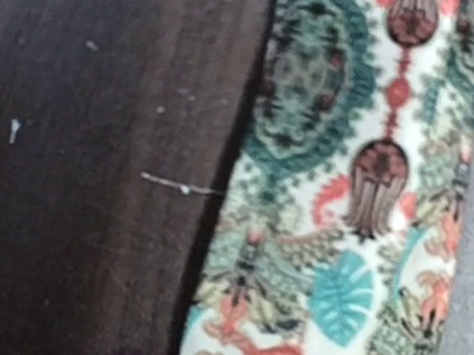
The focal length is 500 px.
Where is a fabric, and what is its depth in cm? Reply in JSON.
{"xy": [323, 299], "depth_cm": 8.7}
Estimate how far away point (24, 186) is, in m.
0.104
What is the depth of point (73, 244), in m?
0.102
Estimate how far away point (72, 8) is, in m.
0.111
